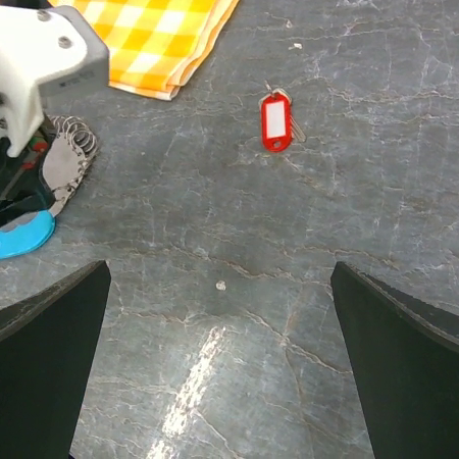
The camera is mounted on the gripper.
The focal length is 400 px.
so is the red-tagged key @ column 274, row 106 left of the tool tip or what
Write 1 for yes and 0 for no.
0

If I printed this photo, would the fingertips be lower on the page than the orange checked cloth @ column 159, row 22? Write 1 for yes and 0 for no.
1

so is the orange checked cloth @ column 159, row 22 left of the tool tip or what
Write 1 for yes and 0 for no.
1

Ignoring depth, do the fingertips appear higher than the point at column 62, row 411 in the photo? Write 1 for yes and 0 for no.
1

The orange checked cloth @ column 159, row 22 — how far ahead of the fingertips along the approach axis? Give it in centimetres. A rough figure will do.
31 centimetres

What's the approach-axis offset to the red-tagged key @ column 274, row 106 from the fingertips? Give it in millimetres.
181 millimetres

